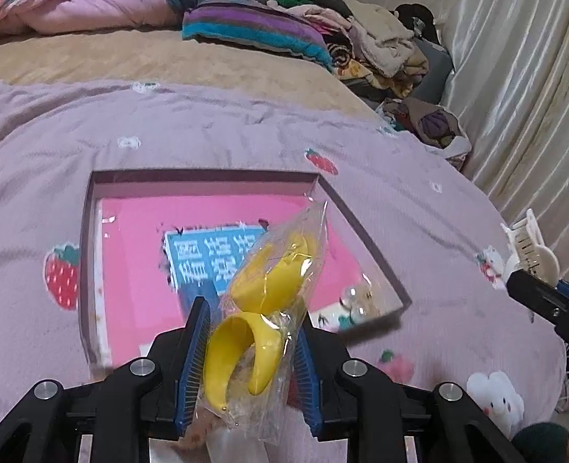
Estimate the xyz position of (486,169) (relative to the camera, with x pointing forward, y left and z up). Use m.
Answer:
(1.447, -1.082, 0.321)

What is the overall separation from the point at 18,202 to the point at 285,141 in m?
0.427

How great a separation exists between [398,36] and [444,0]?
546 millimetres

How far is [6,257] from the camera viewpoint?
22.1 centimetres

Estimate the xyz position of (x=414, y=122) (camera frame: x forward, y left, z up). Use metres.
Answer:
(1.544, -0.698, 0.567)

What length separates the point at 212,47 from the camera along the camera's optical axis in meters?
0.964

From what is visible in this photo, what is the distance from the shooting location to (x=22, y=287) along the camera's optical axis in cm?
21.4

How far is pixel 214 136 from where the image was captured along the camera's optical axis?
0.491m

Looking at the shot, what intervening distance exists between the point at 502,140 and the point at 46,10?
6.721 ft

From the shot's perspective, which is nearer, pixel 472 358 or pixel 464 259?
pixel 472 358

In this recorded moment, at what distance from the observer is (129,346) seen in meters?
0.224

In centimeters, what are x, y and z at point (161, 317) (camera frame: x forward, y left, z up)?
(25.4, 10.4, -7.4)

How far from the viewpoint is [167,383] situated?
72 millimetres

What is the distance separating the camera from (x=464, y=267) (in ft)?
1.521

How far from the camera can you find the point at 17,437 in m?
0.042

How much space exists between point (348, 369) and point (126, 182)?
33.3 cm

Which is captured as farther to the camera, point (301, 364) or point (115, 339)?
point (115, 339)

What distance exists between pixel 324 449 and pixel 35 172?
42.0cm

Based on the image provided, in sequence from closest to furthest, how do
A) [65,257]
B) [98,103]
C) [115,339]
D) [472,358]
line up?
[115,339], [65,257], [472,358], [98,103]

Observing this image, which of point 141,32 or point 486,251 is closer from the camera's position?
point 486,251

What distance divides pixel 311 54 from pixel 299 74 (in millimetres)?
282

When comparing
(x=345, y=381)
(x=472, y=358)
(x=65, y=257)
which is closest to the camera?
(x=345, y=381)

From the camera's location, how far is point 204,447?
0.191m
